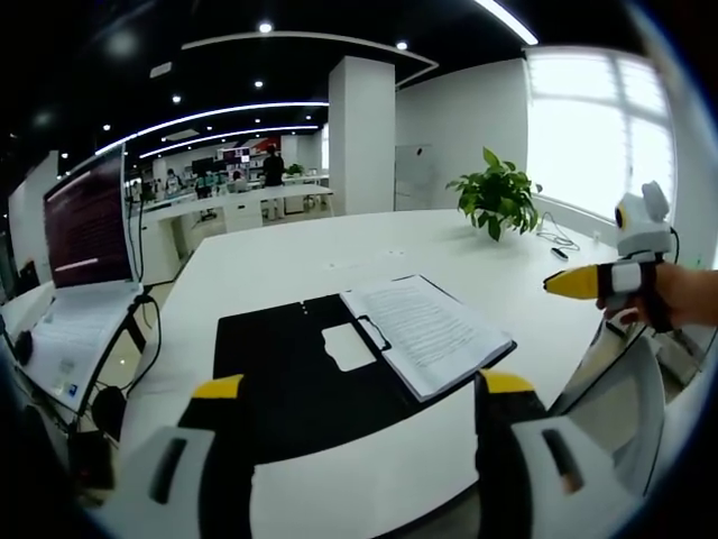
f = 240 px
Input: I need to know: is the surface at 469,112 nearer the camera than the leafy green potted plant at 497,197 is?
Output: No.
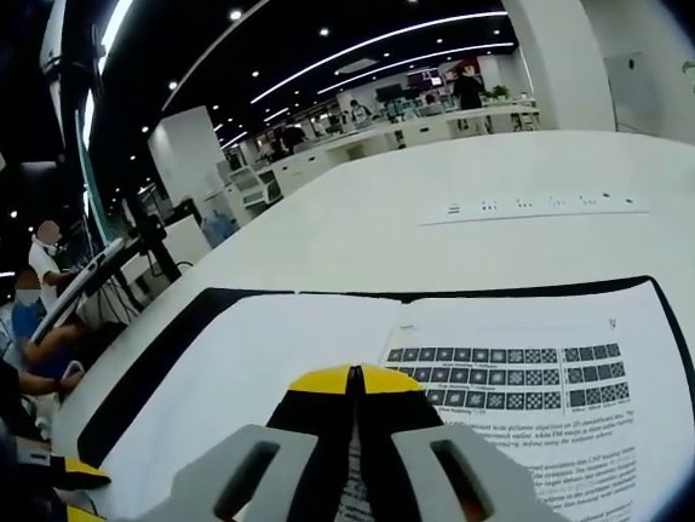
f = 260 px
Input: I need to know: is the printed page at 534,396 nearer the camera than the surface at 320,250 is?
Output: Yes.
